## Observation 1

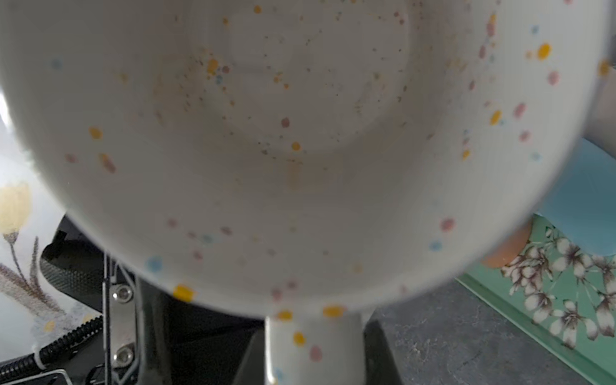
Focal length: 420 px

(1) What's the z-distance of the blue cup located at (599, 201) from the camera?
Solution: 36.4 cm
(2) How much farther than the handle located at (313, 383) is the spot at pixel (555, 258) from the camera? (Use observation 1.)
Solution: 37.7 cm
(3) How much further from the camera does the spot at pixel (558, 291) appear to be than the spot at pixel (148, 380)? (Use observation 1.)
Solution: 25.8 cm
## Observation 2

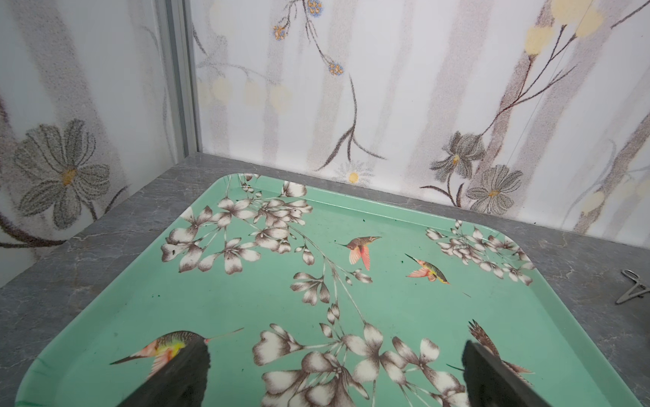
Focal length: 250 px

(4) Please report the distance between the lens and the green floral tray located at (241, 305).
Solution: 22.8 cm
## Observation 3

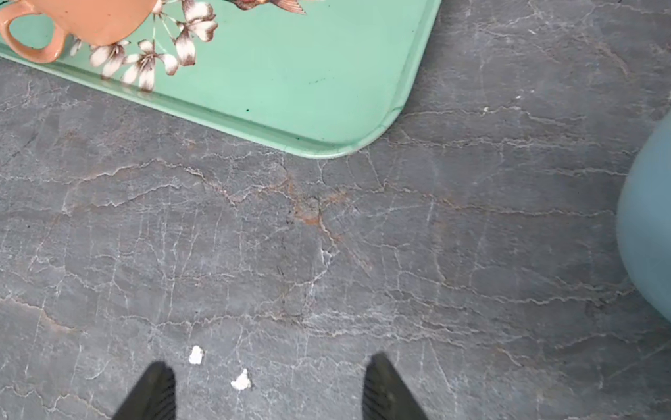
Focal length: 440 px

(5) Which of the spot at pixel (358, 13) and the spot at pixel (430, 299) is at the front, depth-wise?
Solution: the spot at pixel (430, 299)
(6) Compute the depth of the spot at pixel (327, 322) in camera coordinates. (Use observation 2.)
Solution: 22.7 cm
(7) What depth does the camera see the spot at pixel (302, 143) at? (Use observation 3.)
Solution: 25.0 cm
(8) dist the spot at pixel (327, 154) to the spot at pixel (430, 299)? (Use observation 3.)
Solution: 7.9 cm
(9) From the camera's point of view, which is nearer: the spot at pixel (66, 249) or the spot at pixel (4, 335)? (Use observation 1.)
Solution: the spot at pixel (66, 249)
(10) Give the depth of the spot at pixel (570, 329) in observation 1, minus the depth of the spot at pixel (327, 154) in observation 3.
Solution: 17.6 cm
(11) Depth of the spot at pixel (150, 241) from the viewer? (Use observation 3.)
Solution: 27.0 cm
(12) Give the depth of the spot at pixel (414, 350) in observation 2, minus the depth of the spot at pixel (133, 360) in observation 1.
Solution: 3.1 cm
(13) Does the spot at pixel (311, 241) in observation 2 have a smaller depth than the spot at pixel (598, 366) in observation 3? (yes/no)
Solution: no
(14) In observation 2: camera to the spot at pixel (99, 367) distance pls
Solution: 17.6 cm
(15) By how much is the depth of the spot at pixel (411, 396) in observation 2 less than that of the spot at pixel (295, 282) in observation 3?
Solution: 5.5 cm
